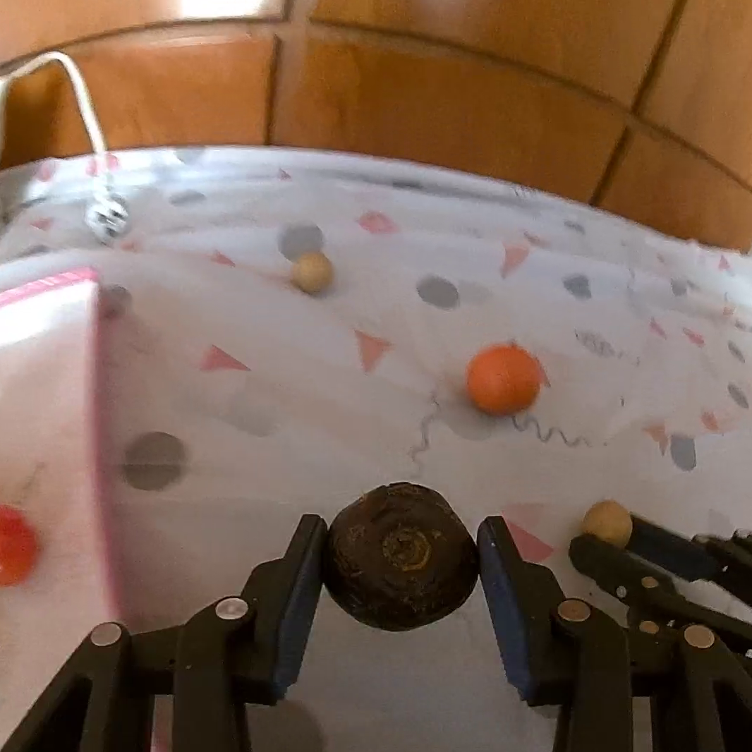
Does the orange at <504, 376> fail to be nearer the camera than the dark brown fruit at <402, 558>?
Yes.

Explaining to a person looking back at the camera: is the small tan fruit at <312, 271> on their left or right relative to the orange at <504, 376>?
Right.

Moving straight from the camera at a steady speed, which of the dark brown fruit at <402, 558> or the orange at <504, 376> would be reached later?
The orange.

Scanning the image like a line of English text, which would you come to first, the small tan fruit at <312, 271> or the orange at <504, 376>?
The small tan fruit.

